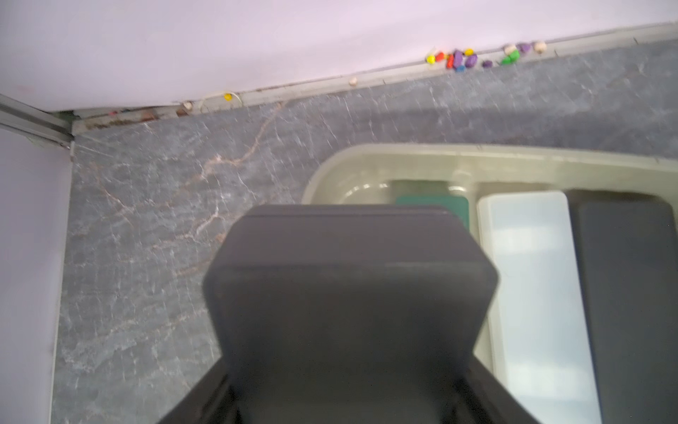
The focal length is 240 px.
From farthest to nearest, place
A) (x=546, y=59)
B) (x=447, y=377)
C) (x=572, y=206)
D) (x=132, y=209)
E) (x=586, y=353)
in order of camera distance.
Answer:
(x=132, y=209), (x=546, y=59), (x=572, y=206), (x=586, y=353), (x=447, y=377)

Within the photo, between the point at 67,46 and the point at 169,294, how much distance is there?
0.858 feet

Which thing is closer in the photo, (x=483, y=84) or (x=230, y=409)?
(x=230, y=409)

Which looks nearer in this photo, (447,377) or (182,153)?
(447,377)

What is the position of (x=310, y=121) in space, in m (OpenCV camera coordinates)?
(-0.037, -0.100, 0.289)

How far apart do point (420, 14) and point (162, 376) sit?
46.1 cm

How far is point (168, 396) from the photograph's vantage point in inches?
10.48

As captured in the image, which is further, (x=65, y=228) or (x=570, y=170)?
(x=65, y=228)

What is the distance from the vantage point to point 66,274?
11.99 inches

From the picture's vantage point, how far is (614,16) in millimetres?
259

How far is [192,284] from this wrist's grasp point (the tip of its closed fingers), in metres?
0.26

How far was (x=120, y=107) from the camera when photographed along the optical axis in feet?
1.07

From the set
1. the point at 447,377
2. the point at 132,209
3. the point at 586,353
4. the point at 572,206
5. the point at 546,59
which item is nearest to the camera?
the point at 447,377

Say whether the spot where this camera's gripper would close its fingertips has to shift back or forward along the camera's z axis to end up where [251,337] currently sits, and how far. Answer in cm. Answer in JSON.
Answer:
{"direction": "back", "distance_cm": 3.8}

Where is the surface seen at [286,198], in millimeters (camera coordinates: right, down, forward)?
(-64, -11, 279)

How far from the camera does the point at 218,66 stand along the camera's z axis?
0.28 metres

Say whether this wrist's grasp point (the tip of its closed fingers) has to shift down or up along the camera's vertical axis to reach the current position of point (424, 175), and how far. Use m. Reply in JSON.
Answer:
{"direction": "up", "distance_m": 0.082}

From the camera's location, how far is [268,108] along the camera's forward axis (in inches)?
11.75

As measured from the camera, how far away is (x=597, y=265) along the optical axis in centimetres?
20.4

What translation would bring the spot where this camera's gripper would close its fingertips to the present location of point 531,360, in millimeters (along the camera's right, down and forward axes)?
(161, 70, 106)

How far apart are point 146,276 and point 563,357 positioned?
0.43 m

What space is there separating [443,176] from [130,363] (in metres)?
0.40

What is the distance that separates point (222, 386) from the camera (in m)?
0.07

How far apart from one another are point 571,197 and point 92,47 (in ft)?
1.60

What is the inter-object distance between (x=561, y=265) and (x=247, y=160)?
33.5 cm

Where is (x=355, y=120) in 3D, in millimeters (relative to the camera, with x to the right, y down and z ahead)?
(17, -98, 282)

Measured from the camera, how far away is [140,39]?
237mm
